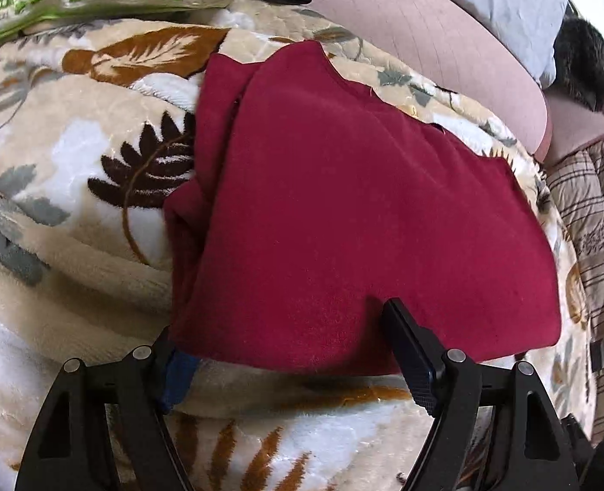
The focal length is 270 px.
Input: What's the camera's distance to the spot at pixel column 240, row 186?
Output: 11.1 cm.
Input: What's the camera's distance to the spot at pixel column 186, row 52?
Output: 18.3 cm.
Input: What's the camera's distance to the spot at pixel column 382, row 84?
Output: 26.1 cm.
